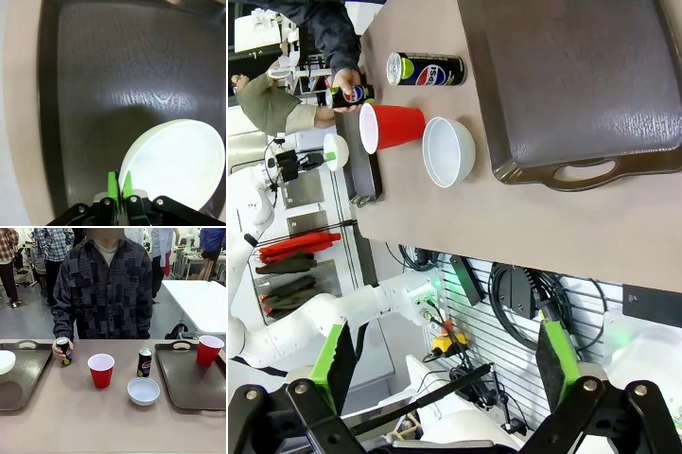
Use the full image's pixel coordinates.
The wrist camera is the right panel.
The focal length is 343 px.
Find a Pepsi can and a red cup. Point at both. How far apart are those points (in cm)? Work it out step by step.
Pepsi can: pixel (428, 68), depth ≈ 46.1 cm
Red cup: pixel (393, 127), depth ≈ 60.6 cm
Difference across the image ≈ 8.1 cm
Depth difference = 60.6 - 46.1 = 14.5 cm
Straight-line distance = √(difference across the image² + depth difference²) = √(8.1² + 14.5²) = 16.6 cm
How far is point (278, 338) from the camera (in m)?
0.87
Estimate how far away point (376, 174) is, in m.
0.90
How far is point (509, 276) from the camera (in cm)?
73.6
